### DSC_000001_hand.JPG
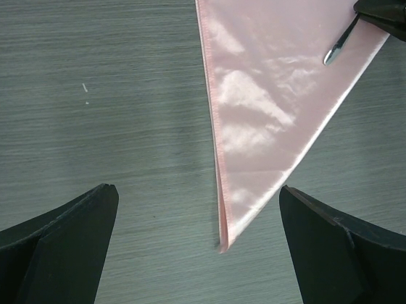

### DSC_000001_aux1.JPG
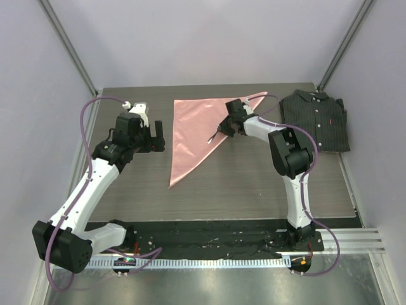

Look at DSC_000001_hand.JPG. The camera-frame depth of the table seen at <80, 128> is 32.5 cm.
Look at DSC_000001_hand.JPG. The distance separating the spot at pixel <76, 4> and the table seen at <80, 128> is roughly 14.0 cm.
